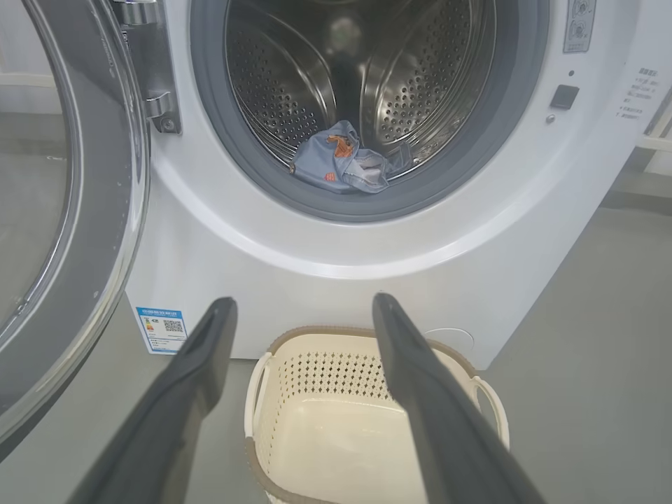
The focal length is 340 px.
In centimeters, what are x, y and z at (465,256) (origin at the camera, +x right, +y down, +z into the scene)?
(15.8, 0.6, 42.7)

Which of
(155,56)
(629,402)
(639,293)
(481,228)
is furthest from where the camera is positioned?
(639,293)

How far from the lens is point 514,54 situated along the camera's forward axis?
308 mm

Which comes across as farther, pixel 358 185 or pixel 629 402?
pixel 629 402

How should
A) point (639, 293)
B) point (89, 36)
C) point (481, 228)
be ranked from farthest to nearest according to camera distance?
point (639, 293), point (481, 228), point (89, 36)

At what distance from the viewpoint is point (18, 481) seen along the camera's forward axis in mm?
382

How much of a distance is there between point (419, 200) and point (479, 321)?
0.221 m

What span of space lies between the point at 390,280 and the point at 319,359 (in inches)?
6.18

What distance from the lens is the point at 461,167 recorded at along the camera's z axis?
0.372 metres

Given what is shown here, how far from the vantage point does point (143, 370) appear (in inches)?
20.51

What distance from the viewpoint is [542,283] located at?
462 mm

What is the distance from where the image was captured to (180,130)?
0.323 m

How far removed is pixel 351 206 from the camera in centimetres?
39.7

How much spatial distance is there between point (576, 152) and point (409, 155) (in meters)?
0.168

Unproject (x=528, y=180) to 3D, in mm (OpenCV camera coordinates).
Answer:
(209, -78, 381)

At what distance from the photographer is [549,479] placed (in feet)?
1.516

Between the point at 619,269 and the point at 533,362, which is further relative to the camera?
the point at 619,269

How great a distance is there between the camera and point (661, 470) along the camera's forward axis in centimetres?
48.4

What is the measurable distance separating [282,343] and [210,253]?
5.88 inches

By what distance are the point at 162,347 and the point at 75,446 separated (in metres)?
0.160

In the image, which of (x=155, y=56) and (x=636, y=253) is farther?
(x=636, y=253)

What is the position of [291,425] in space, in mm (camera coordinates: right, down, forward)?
(-63, 248, 491)

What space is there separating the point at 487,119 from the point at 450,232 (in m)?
0.133
